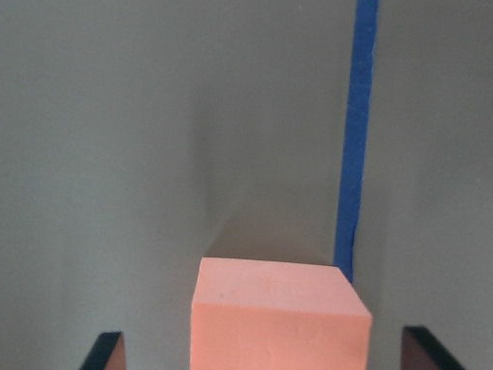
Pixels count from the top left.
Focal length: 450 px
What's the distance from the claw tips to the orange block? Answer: around 1.3 centimeters
